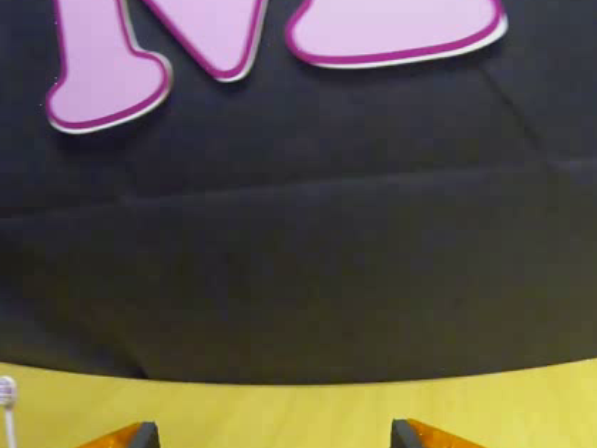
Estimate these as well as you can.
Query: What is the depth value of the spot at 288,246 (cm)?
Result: 36.6 centimetres
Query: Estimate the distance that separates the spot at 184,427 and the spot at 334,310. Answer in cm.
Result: 19.3 centimetres
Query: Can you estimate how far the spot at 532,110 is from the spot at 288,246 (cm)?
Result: 22.2 centimetres
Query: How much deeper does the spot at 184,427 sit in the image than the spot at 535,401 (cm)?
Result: 5.8 centimetres
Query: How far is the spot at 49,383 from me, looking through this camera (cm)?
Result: 49.3 centimetres
